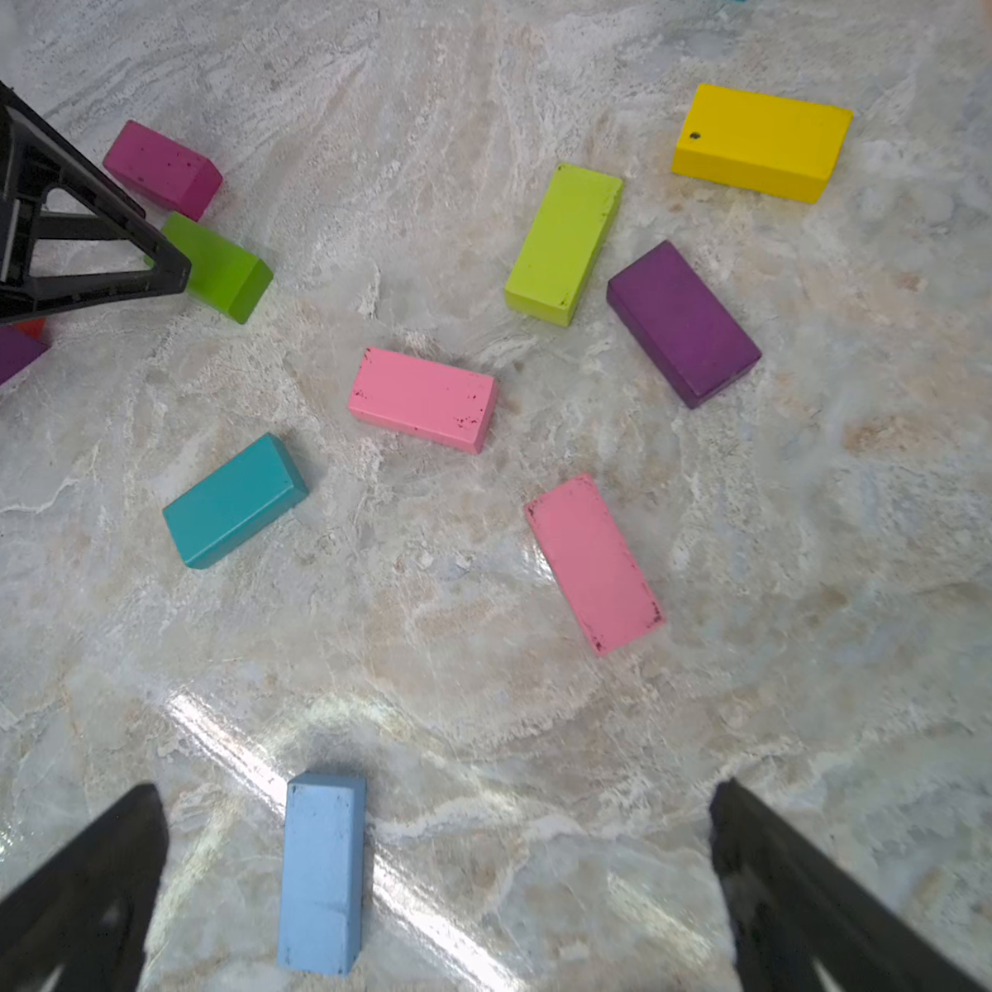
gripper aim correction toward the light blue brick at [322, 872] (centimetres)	4.8 left, 12.4 down
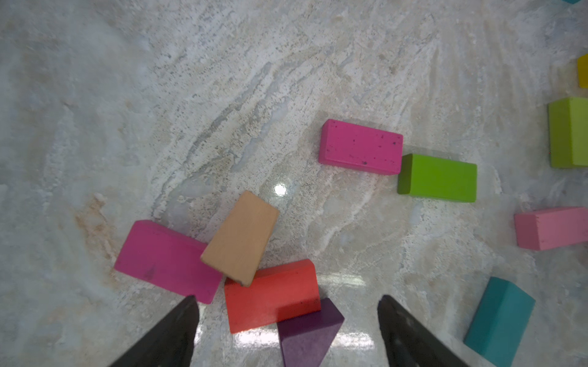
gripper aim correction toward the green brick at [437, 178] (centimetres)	11.4 right, 2.2 up
